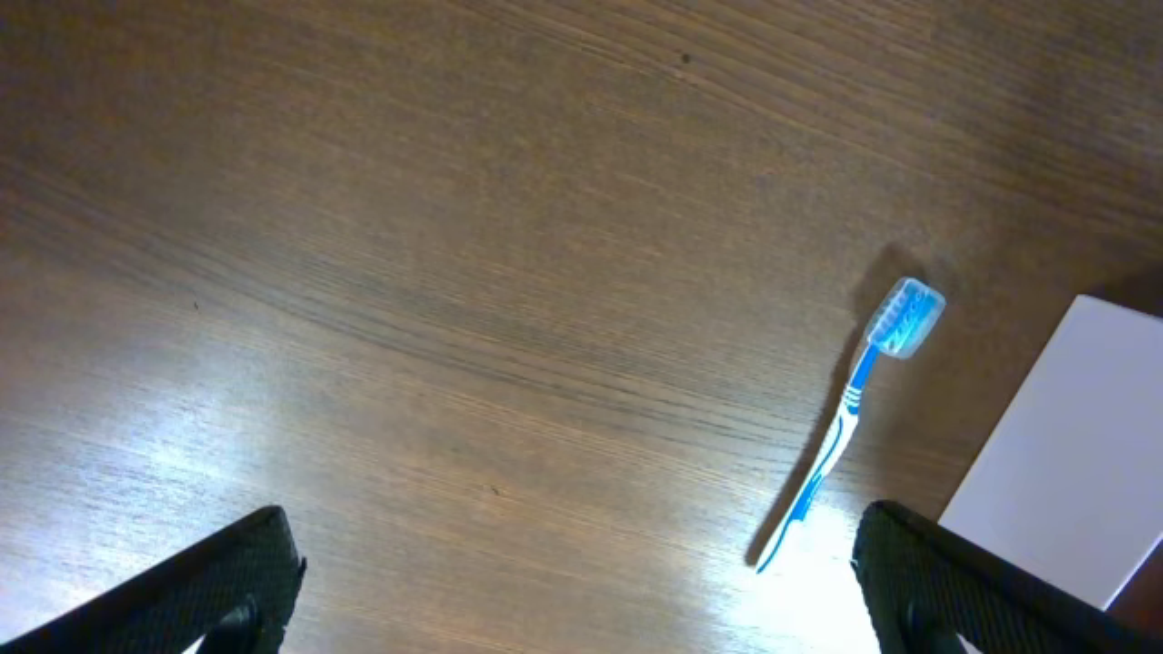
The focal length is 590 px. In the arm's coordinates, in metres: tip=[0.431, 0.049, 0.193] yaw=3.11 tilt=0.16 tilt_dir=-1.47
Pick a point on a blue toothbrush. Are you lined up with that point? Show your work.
Blue toothbrush: at (911, 309)
Spot straight below the gripper: (591, 275)
Gap right in the image ≈ 0.151 m
Gap up in the image ≈ -0.011 m
Image right, in the arm's axes = (cos(yaw), sin(yaw)) = (cos(3.11), sin(3.11)) = (-1.000, 0.032)
Image up, in the arm's axes = (-sin(yaw), cos(yaw)) = (-0.032, -1.000)
Move = gap right × image right + gap up × image up = 0.151 × (-1.000, 0.032) + (-0.011) × (-0.032, -1.000) = (-0.151, 0.016) m
Target = tip + move = (0.431, 0.049) + (-0.151, 0.016) = (0.280, 0.065) m
Distance to move = √((-0.151)² + 0.016²) = 0.152 m
Lined up (within 0.02 m)? 0.152 ≥ 0.02, so no
